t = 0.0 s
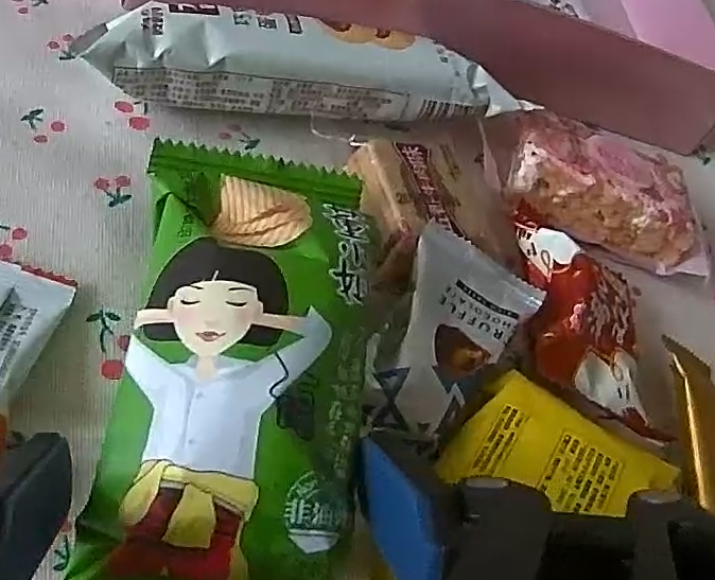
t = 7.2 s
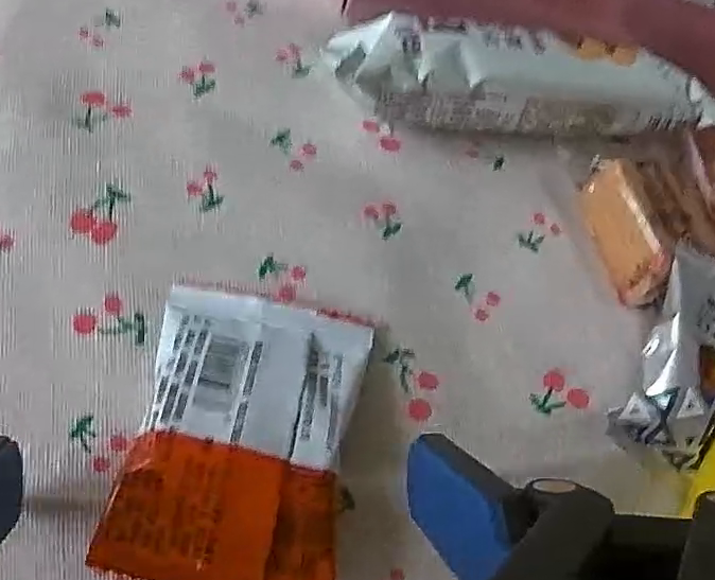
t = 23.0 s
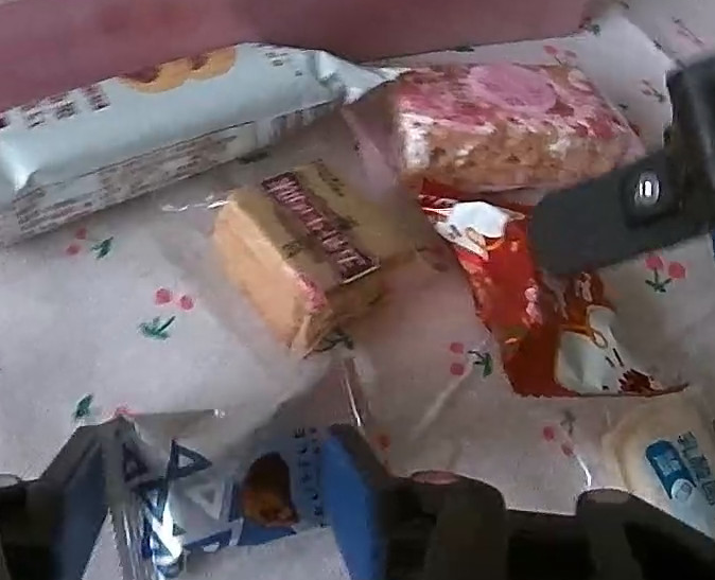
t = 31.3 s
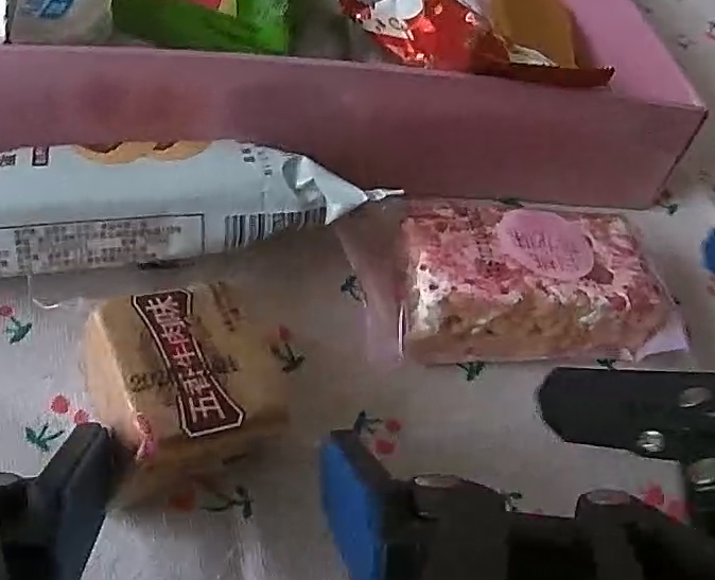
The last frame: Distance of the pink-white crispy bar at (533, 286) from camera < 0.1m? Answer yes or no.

No.

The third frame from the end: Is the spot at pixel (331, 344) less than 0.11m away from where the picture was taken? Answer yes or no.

No.

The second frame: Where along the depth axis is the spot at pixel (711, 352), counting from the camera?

0.198m.

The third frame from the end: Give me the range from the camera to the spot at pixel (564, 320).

0.214m.

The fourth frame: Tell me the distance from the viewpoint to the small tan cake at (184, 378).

0.149m.

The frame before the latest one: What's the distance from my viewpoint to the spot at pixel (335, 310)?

0.181m.

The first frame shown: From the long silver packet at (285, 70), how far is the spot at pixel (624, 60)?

0.138m.

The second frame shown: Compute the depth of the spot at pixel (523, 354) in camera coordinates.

0.204m.

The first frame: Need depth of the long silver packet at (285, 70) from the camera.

0.218m.

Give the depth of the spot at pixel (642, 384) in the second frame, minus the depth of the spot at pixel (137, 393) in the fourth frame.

0.069m.

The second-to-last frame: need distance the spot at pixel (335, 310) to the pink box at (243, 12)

0.093m.

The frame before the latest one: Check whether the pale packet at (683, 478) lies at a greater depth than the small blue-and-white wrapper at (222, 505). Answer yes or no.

Yes.

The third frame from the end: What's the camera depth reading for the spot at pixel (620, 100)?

0.227m.

